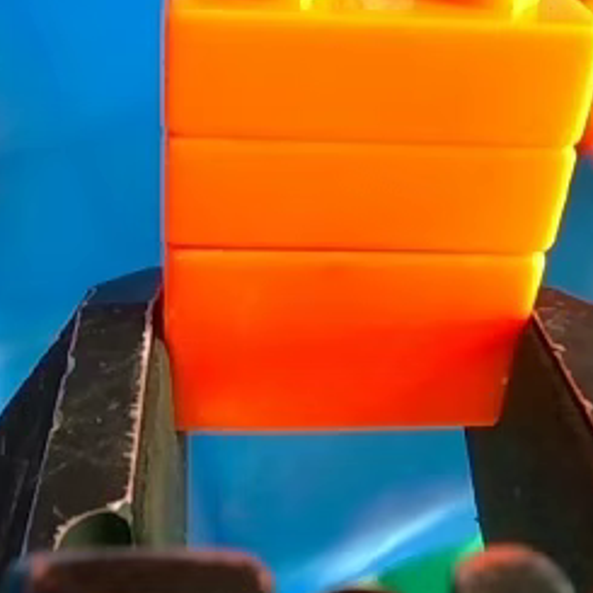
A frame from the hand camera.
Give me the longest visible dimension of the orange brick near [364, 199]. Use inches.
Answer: Roughly 1.3 in.
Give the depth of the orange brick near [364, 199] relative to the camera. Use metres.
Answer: Roughly 0.080 m.
